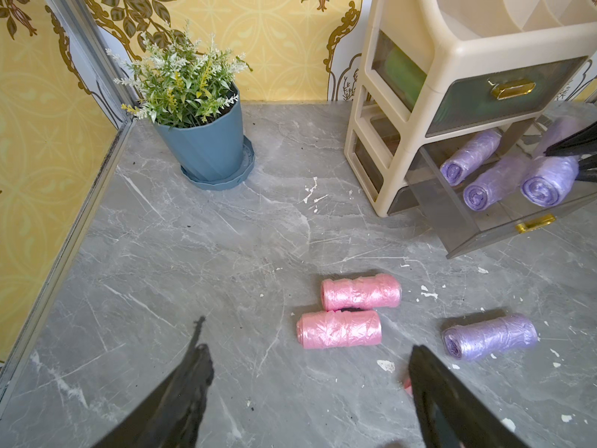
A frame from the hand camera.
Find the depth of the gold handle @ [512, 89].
~267 millimetres
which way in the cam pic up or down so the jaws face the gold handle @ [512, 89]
Up
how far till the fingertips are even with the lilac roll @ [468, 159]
~258 millimetres
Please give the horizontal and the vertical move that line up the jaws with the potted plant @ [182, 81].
152 millimetres left, 88 millimetres up
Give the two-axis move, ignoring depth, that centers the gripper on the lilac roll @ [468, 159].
208 millimetres right, 4 millimetres up
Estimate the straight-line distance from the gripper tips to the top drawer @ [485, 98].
~315 millimetres
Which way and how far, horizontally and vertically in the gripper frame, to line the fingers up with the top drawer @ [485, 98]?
195 millimetres right, 73 millimetres up
